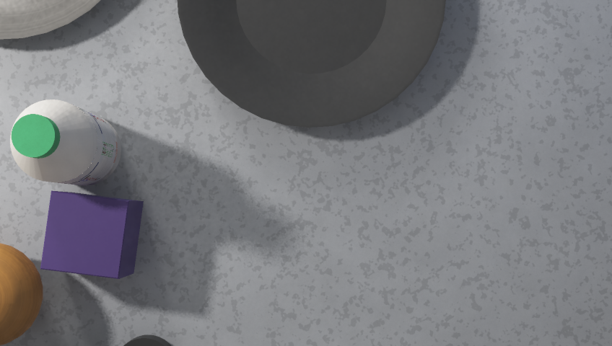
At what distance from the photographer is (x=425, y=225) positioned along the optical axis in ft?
2.423

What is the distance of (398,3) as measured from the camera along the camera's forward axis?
0.739 meters

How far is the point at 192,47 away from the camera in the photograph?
720 millimetres

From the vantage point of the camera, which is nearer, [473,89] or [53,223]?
[53,223]

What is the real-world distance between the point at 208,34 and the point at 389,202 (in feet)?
0.685

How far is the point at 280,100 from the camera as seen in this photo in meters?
0.727

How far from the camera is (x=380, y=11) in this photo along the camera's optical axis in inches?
29.22

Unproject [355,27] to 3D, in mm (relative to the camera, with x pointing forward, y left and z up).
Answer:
(742, -42, 124)

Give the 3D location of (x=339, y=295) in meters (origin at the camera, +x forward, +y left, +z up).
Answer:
(0.736, -0.028, -0.104)

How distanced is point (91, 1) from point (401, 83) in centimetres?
26.7

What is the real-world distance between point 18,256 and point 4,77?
160 millimetres

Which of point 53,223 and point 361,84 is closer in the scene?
point 53,223

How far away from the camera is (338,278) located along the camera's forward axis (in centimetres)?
73.7

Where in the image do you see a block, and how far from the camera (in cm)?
[92,235], 67.6 cm

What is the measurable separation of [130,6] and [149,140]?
0.380 feet

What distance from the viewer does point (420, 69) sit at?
0.720 metres

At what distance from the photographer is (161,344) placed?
0.715 m
